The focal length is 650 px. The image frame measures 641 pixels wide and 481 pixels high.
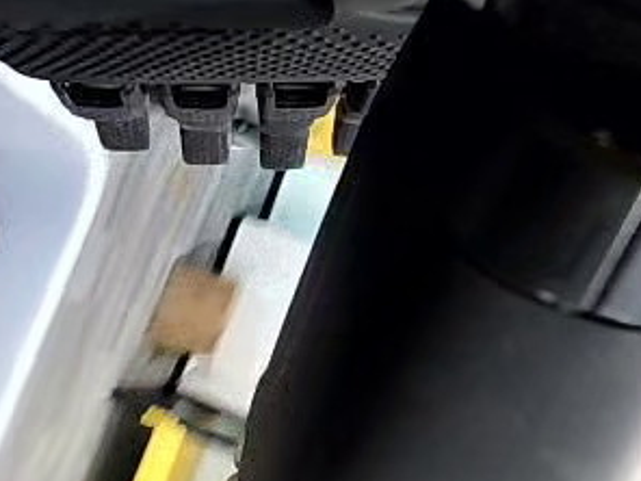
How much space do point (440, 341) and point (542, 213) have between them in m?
0.013

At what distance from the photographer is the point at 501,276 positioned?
0.051 meters

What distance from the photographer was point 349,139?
0.135 metres

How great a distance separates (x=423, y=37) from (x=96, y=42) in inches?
1.71

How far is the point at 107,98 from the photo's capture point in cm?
12.1

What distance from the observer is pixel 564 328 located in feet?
0.171

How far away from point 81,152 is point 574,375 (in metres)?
0.381

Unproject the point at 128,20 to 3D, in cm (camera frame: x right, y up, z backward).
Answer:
(-1.8, 2.0, -5.9)

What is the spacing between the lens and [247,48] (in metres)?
0.081

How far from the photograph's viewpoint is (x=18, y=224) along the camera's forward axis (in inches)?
15.93

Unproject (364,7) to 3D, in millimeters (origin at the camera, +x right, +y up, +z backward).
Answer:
(4, 20, -57)

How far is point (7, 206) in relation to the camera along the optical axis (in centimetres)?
40.1

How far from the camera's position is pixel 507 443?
57mm

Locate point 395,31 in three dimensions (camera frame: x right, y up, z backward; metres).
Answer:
(0.009, 0.025, -0.080)

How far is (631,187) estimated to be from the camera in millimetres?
47

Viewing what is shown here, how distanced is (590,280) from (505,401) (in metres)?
0.012

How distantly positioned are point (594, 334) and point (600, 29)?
0.89 inches
